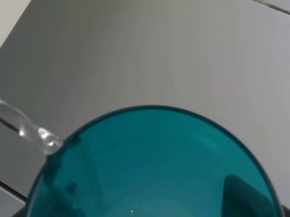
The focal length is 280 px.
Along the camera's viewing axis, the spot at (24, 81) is 0.373 meters out.
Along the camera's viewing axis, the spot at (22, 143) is 0.376 meters out.
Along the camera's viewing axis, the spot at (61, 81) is 0.374 meters out.
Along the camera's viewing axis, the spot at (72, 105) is 0.372 meters out.
